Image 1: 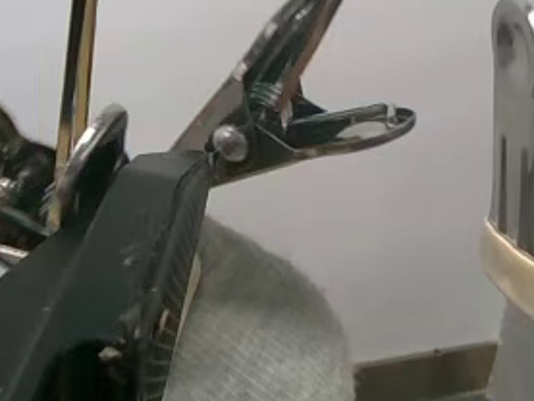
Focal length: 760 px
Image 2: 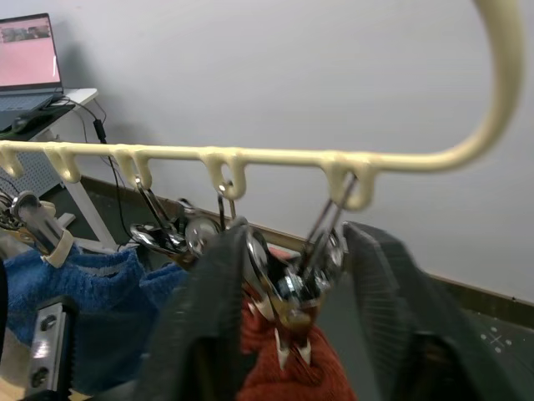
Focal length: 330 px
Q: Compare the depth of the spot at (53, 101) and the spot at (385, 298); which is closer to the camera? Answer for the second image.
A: the spot at (385, 298)
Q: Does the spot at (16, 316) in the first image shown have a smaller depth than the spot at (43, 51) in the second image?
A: yes
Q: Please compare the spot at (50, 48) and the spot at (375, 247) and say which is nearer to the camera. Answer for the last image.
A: the spot at (375, 247)
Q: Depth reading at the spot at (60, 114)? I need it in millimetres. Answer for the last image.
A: 898 mm
